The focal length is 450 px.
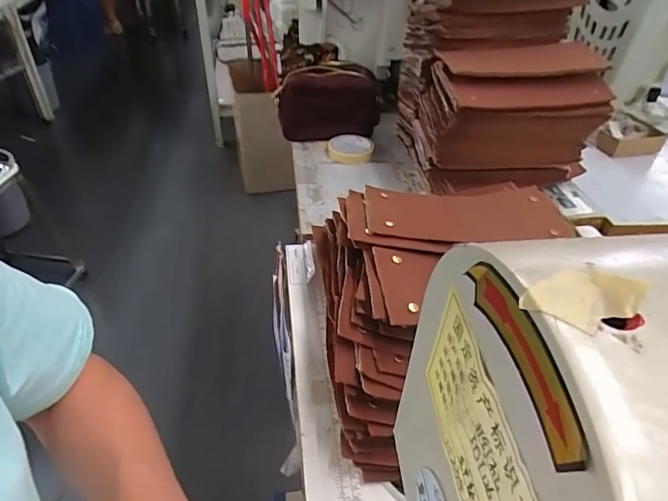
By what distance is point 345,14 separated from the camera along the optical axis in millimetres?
914

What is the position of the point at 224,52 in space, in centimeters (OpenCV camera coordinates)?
(-54.2, -97.6, 223.8)

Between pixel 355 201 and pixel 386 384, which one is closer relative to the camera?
pixel 386 384

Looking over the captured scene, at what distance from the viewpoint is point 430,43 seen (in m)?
0.737

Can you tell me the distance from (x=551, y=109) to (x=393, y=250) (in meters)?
0.362

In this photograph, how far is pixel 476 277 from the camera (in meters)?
0.122

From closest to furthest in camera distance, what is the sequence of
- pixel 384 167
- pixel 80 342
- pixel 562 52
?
pixel 80 342, pixel 562 52, pixel 384 167

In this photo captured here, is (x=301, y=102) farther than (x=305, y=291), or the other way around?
(x=301, y=102)

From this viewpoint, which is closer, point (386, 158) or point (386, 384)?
point (386, 384)

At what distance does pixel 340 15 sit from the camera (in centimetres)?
92.7

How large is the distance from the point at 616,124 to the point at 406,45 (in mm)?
515

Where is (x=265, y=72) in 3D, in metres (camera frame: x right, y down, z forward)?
(-0.258, -0.676, 1.717)

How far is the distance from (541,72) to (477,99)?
109 mm

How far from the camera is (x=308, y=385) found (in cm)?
51.8

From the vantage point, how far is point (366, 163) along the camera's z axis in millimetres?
846

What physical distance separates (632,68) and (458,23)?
1.697 feet

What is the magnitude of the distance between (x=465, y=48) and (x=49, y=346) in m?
0.686

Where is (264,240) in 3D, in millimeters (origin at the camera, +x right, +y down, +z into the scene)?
(-308, -43, 2001)

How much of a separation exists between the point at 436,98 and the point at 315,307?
0.373 meters

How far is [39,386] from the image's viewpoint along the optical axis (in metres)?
0.330

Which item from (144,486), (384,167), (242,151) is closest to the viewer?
(144,486)

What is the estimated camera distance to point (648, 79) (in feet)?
3.359

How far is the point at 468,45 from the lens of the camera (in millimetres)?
717
